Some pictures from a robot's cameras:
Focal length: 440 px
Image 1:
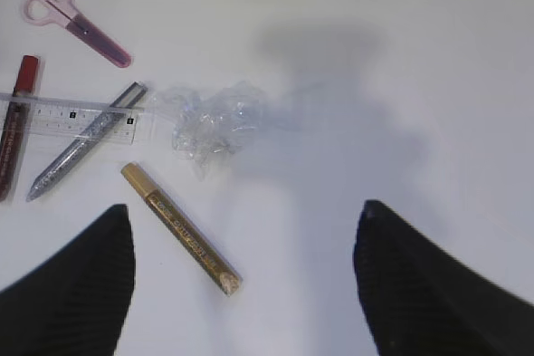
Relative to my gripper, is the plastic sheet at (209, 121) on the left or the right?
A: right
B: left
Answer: B
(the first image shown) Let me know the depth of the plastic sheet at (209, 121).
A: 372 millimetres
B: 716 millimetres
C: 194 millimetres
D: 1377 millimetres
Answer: A
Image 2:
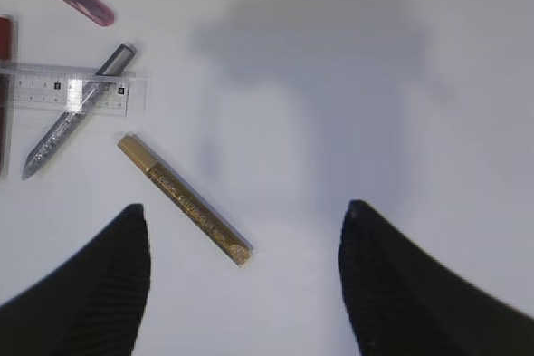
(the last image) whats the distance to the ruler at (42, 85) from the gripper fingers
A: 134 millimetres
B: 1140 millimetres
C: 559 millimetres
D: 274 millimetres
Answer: D
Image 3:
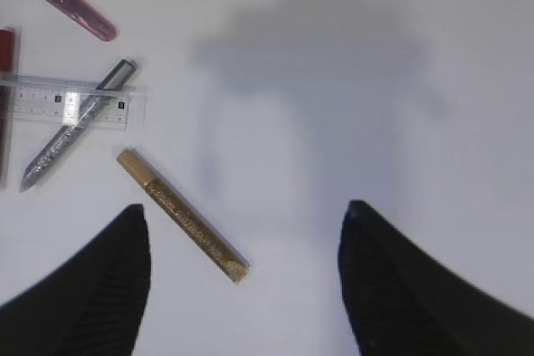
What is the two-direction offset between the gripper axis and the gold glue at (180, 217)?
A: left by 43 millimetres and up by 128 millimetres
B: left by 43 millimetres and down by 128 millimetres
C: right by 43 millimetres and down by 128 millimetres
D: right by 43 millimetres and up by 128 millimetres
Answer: B
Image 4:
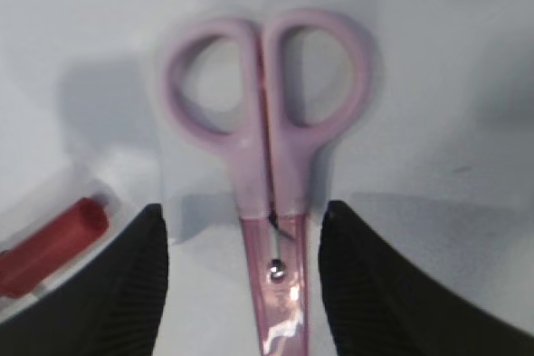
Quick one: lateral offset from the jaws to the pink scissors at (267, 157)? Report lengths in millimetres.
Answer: right by 7 millimetres
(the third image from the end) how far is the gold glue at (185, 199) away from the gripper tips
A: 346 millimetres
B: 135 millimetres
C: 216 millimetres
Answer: C
